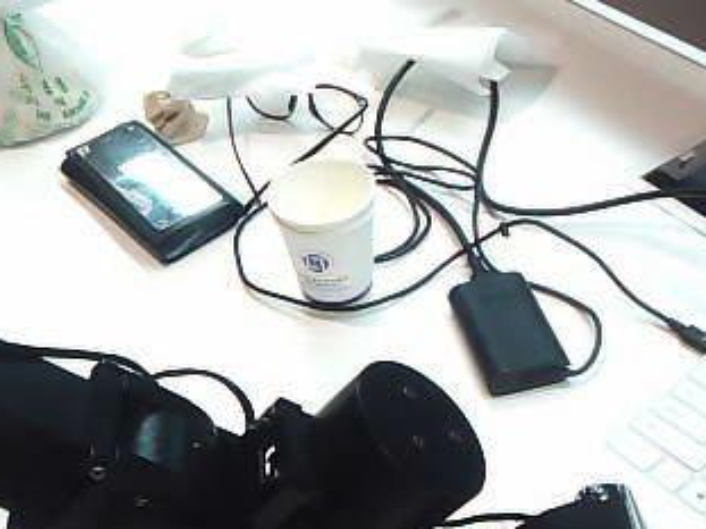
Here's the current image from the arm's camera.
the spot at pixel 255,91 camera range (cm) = 92.4
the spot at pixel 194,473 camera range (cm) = 38.5
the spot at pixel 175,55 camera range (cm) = 104.1
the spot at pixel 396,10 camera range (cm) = 105.2
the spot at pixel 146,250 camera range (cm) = 82.1
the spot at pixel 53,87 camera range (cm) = 94.8
